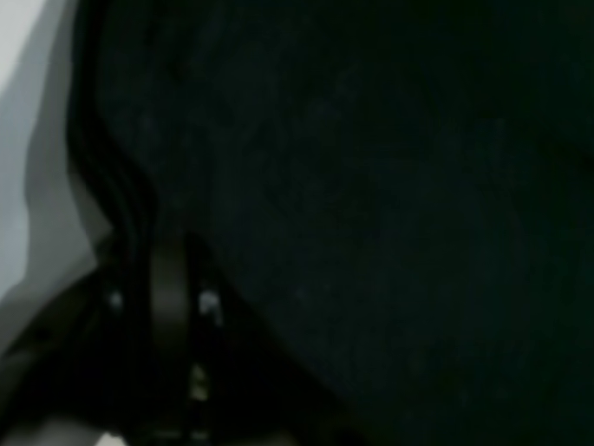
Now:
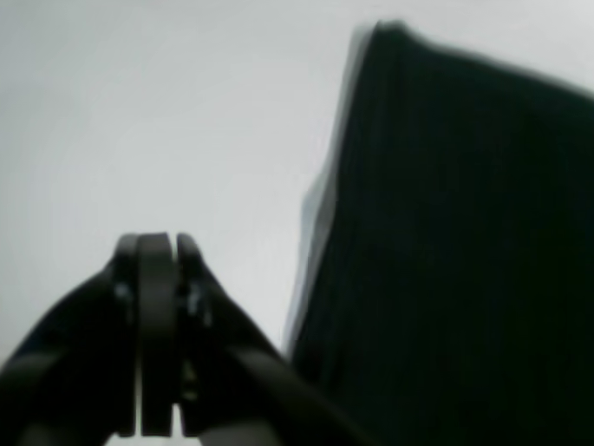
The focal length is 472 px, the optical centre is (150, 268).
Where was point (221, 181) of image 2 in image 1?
out of view
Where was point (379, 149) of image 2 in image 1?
out of view
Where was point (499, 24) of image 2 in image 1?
out of view
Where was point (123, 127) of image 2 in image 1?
out of view
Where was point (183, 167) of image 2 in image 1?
out of view
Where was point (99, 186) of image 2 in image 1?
out of view
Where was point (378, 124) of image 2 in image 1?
out of view
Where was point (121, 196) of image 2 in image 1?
out of view
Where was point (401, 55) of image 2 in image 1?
out of view
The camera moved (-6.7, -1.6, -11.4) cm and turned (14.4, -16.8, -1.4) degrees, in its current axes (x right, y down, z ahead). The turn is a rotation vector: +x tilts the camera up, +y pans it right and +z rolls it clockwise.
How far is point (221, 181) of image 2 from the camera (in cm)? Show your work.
Same point in image 1: out of view, so can't triangulate
Estimated depth: about 25.9 cm
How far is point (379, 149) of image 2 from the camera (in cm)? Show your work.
Same point in image 1: out of view, so can't triangulate
Estimated depth: about 26.2 cm
